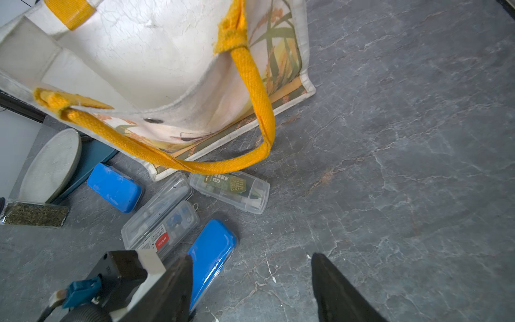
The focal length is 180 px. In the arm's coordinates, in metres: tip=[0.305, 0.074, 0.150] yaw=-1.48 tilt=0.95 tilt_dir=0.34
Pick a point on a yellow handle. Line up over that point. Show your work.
Yellow handle: at (58, 101)
Going straight down, the gripper lands at: (292, 257)
Offset right in the image ~ -0.118 m
Offset up in the image ~ 0.089 m
Image right, in the arm's axes = (cos(yaw), sin(yaw)) = (cos(-1.48), sin(-1.48)) = (0.091, -0.996)
Image up, in the arm's axes = (-sin(yaw), cos(yaw)) = (0.996, 0.091)
Move = offset right * image right + offset up * image up = -0.118 * (0.091, -0.996) + 0.089 * (0.996, 0.091) = (0.078, 0.126) m
Target = tip + move = (0.305, 0.074) + (0.078, 0.126) = (0.383, 0.200) m
Length of the move = sqrt(0.078**2 + 0.126**2) = 0.148 m
Lined up already (within 0.02 m)? 0.148 >= 0.02, so no
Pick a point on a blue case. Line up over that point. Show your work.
Blue case: at (117, 188)
Going straight down, the gripper lands at: (292, 257)
Offset right in the image ~ -0.319 m
Offset up in the image ~ 0.106 m
Image right, in the arm's axes = (cos(yaw), sin(yaw)) = (cos(-1.48), sin(-1.48)) = (0.091, -0.996)
Image up, in the arm's axes = (-sin(yaw), cos(yaw)) = (0.996, 0.091)
Move = offset right * image right + offset up * image up = -0.319 * (0.091, -0.996) + 0.106 * (0.996, 0.091) = (0.077, 0.327) m
Target = tip + move = (0.305, 0.074) + (0.077, 0.327) = (0.382, 0.401) m
Length of the move = sqrt(0.077**2 + 0.327**2) = 0.336 m
Lined up already (within 0.02 m)? 0.336 >= 0.02, so no
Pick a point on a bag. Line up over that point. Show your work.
Bag: at (118, 66)
Going straight down, the gripper lands at: (292, 257)
Offset right in the image ~ -0.188 m
Offset up in the image ~ 0.213 m
Image right, in the arm's axes = (cos(yaw), sin(yaw)) = (cos(-1.48), sin(-1.48)) = (0.091, -0.996)
Image up, in the arm's axes = (-sin(yaw), cos(yaw)) = (0.996, 0.091)
Move = offset right * image right + offset up * image up = -0.188 * (0.091, -0.996) + 0.213 * (0.996, 0.091) = (0.195, 0.207) m
Target = tip + move = (0.305, 0.074) + (0.195, 0.207) = (0.500, 0.281) m
Length of the move = sqrt(0.195**2 + 0.207**2) = 0.284 m
Lined up already (within 0.02 m)? 0.284 >= 0.02, so no
